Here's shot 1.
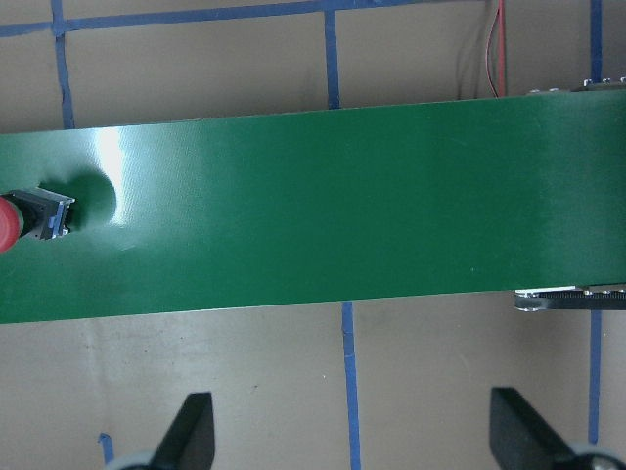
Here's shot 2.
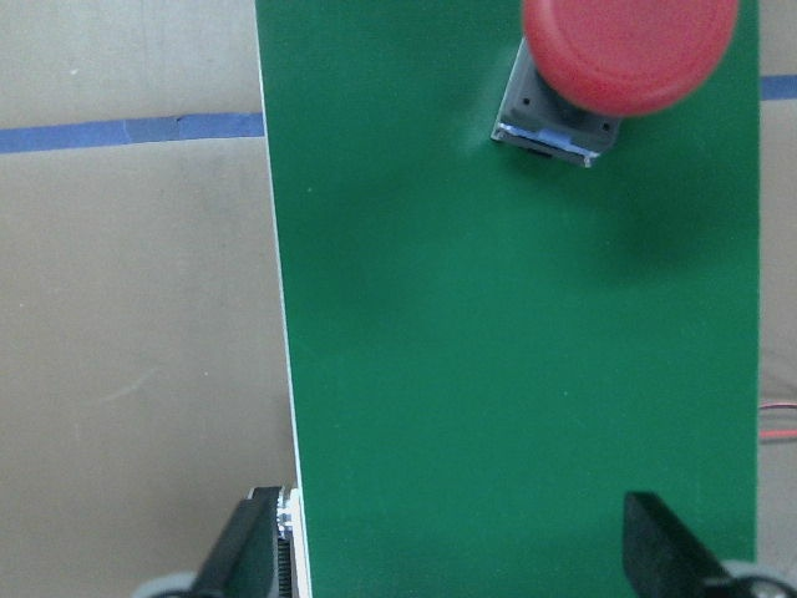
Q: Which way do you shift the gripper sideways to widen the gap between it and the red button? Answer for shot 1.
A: right
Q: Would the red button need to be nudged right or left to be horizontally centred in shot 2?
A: left
